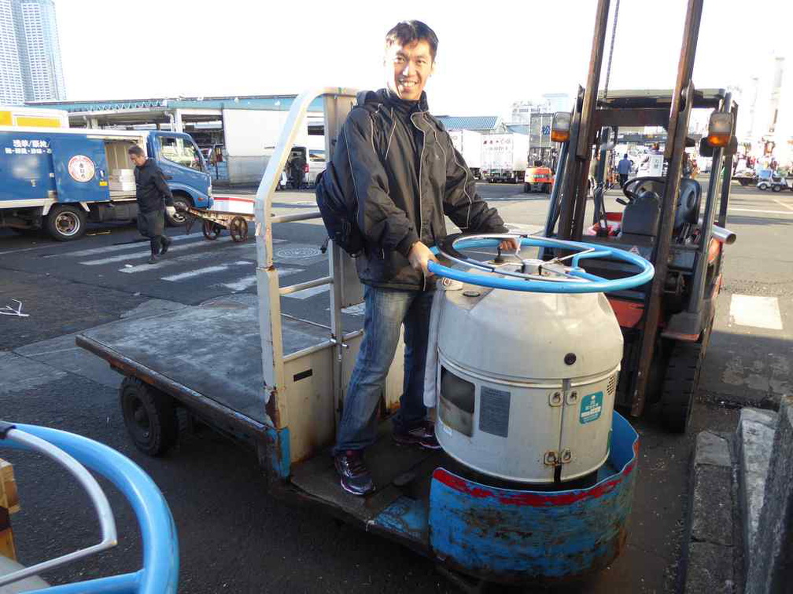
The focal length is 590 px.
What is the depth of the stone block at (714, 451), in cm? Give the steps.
Opposite edges: (693, 453), (731, 453)
Physical size: about 23.7 cm
Size in the image = 731 - 693 = 38 px
Depth = focal length * physical size / size in the image = 590 * 23.7 / 38 = 368.0 cm
